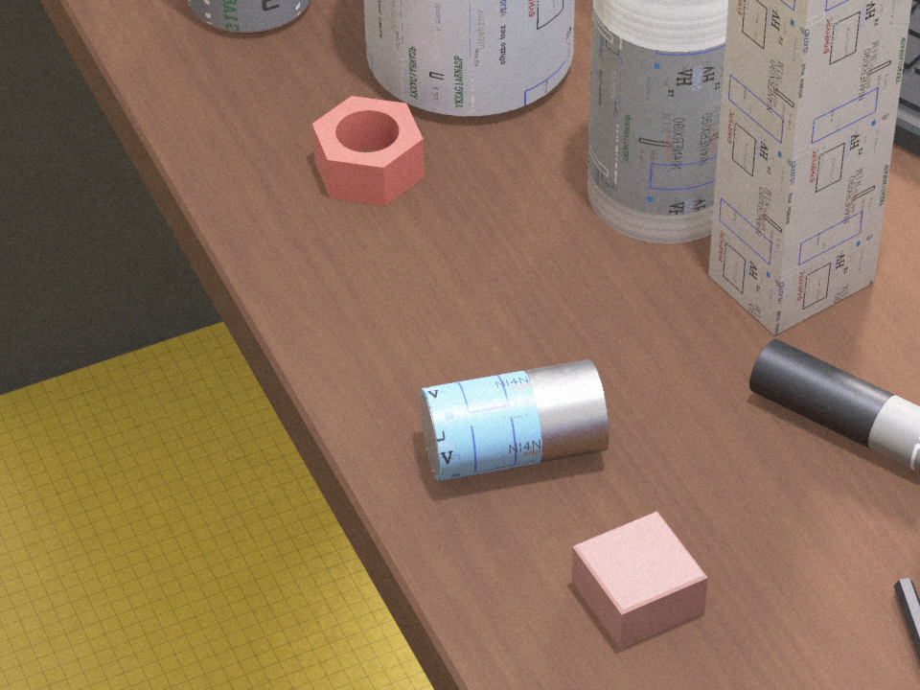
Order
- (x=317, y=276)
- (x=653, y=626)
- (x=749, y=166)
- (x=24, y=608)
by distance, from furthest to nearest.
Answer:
(x=24, y=608) → (x=317, y=276) → (x=749, y=166) → (x=653, y=626)

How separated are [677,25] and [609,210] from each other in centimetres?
10.1

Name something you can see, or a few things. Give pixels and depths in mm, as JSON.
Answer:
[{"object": "nut", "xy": [368, 132], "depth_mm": 1074}]

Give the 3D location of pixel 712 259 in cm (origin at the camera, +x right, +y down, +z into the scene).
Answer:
(9.5, -3.2, 101.9)

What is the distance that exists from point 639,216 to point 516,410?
0.13 m

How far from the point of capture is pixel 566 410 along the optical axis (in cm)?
94.1

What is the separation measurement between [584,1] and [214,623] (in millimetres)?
703

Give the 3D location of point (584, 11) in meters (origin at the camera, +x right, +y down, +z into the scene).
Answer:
(0.052, -0.140, 1.139)

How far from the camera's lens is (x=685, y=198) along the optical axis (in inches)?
40.32

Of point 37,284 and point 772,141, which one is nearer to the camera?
point 772,141

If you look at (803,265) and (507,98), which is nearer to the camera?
(803,265)

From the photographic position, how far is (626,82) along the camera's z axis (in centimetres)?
99.1

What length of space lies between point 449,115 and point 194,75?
0.11m

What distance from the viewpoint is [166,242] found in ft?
6.06

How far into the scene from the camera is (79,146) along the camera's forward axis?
69.13 inches

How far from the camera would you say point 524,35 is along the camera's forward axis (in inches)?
41.84

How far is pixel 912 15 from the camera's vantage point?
1.11 metres

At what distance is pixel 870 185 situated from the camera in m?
0.98
